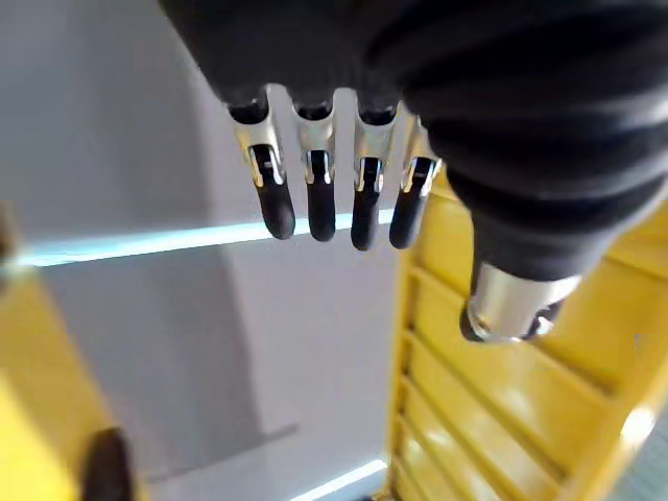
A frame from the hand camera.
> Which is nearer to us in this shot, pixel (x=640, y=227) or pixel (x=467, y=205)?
Should be pixel (x=467, y=205).
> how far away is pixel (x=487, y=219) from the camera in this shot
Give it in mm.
It's 62 mm away.
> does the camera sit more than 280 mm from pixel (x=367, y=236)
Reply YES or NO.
NO.
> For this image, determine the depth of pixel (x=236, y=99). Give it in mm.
Roughly 77 mm from the viewpoint.
